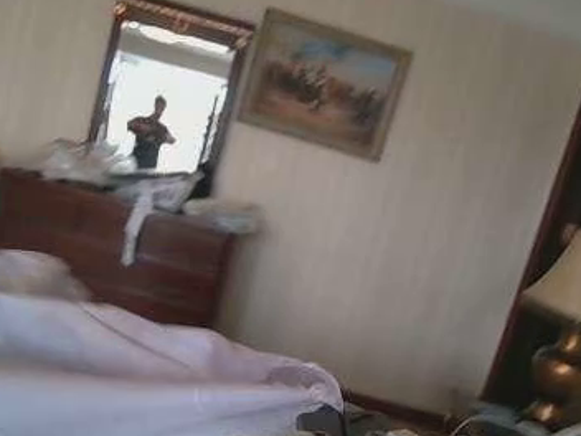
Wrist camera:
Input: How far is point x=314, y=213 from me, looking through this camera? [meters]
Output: That's 3.614 m.
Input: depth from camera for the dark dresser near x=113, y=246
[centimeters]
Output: The camera is 315.8 cm from the dark dresser near x=113, y=246.
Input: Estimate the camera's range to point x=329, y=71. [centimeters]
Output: Its depth is about 352.9 cm.
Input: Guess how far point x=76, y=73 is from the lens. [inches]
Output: The depth is 141.0 in.
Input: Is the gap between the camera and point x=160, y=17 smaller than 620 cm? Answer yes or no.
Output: Yes.
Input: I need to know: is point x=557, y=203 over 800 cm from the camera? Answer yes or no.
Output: No.
